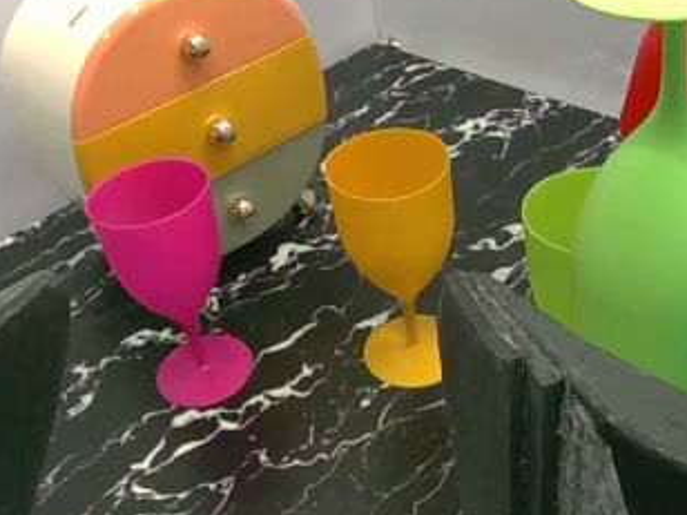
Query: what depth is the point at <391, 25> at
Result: about 110.8 cm
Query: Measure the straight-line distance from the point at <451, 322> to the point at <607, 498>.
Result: about 6.5 cm
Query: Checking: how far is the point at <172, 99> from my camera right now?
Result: about 66.2 cm
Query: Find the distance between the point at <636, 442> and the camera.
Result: about 7.7 cm
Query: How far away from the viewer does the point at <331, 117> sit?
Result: about 96.9 cm
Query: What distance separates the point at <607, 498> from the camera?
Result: about 7.9 cm
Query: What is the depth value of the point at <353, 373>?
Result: about 65.1 cm
